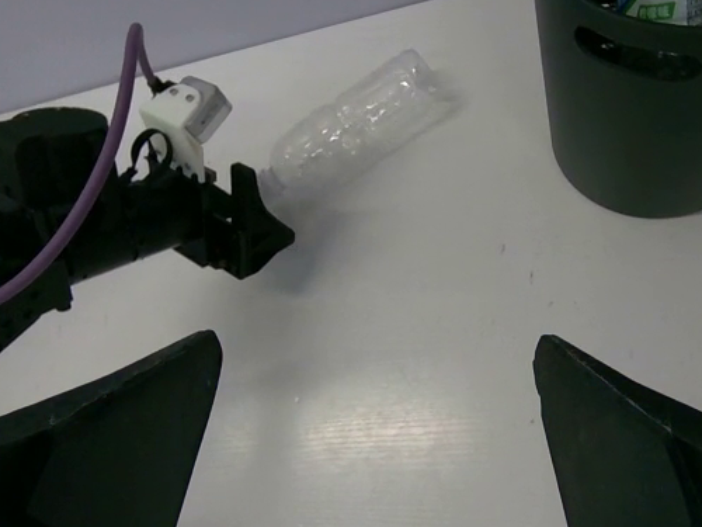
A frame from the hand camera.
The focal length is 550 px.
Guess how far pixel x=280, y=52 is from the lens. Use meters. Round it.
0.65 meters
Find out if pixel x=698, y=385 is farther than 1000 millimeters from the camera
no
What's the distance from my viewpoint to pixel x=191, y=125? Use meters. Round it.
0.41 meters
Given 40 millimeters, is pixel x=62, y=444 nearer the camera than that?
no
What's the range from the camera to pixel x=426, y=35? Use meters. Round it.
0.58 meters
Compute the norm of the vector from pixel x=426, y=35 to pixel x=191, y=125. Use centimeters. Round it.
29 centimeters
